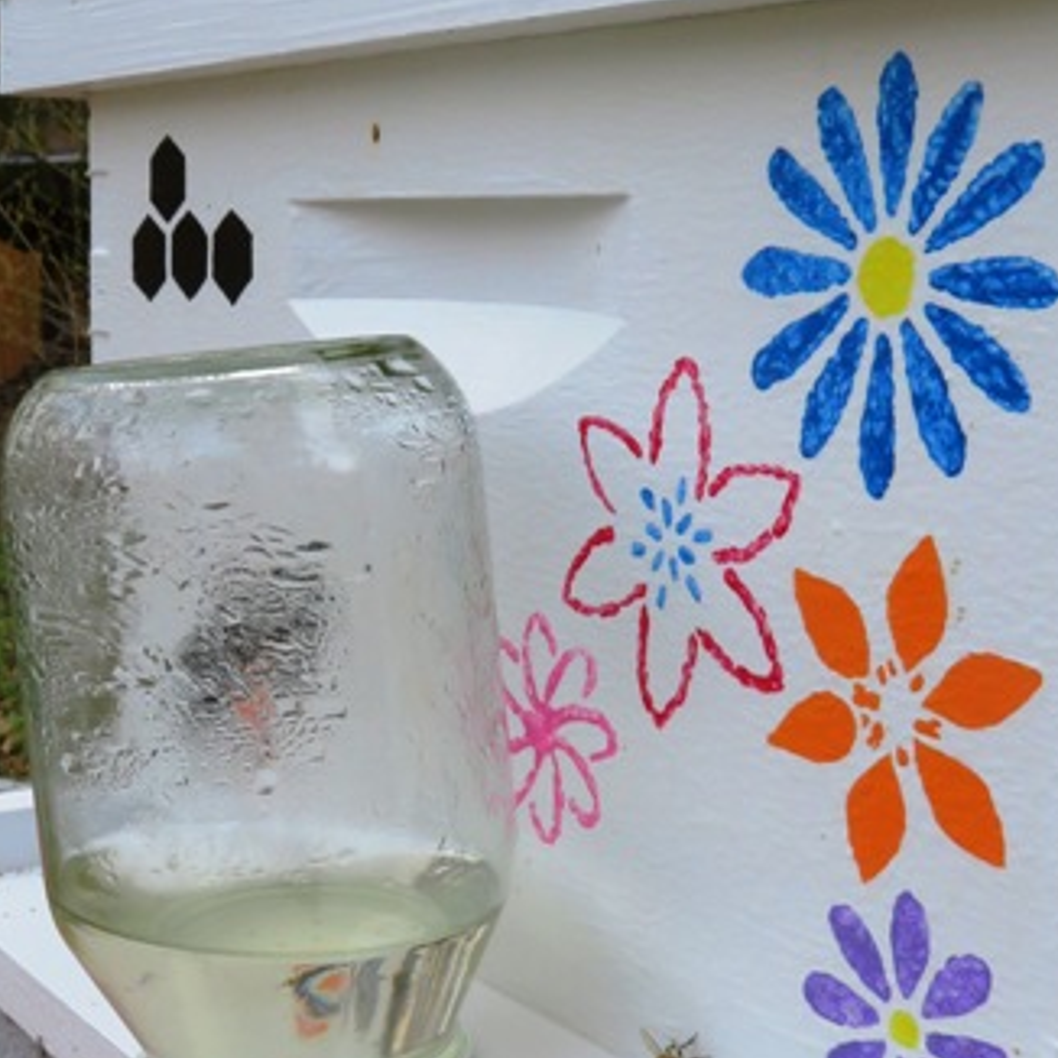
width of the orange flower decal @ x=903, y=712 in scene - 0.053 m
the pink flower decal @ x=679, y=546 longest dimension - 0.070 m
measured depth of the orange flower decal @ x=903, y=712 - 0.480 m
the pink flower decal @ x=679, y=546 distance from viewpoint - 0.527 m
